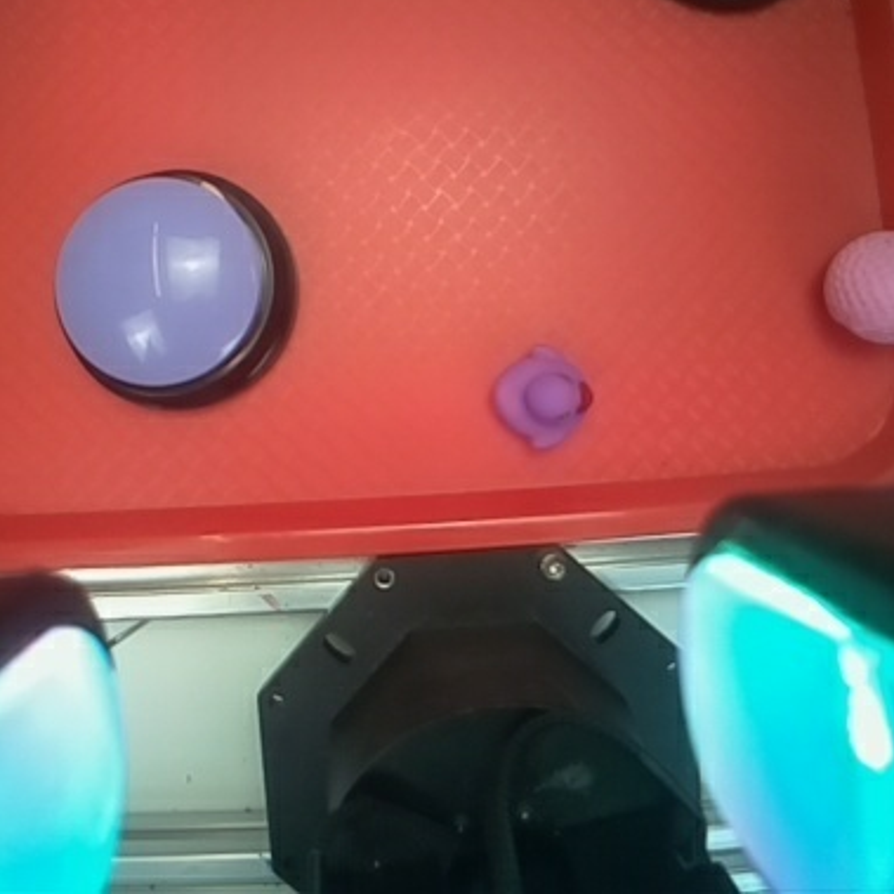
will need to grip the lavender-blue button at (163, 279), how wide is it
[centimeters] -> 7.0
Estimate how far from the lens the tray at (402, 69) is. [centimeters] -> 29.6
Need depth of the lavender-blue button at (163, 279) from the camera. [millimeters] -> 249
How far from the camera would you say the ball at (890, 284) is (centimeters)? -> 25.6
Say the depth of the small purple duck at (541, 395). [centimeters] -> 26.4
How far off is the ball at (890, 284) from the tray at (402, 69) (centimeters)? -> 19.0
